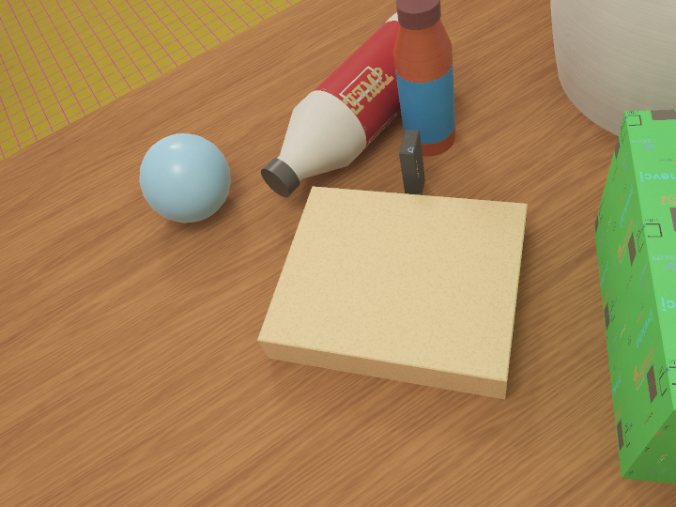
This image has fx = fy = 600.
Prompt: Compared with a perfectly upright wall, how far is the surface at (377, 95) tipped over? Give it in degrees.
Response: 35

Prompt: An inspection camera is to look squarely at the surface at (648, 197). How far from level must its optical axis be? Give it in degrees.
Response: 90

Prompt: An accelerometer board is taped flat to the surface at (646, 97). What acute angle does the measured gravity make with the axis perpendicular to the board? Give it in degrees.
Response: 82

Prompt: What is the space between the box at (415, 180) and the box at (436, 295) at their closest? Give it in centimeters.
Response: 1.4

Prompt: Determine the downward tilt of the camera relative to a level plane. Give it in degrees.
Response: 54

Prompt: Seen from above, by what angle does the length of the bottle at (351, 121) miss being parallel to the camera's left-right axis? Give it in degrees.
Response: 50

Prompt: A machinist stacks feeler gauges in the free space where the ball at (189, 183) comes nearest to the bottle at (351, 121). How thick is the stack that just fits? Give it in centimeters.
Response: 2.8

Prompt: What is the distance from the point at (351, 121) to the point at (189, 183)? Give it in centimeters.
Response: 13.5

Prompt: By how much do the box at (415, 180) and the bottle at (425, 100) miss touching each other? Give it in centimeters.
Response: 2.7

